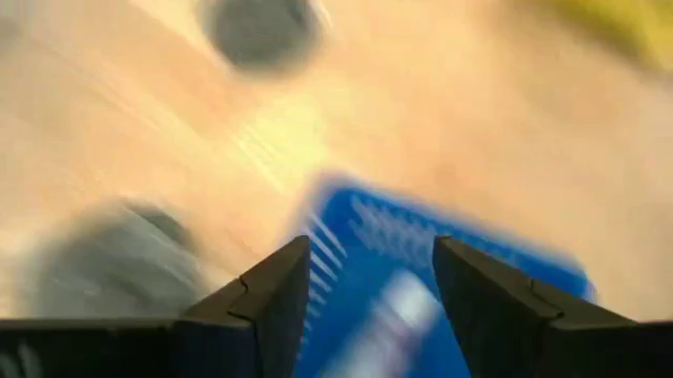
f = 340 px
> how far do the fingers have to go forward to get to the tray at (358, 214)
About 4.0 in.
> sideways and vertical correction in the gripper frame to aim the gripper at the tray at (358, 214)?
Right: 0.1 in, down: 1.4 in.
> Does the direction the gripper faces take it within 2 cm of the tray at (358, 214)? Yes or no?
No.
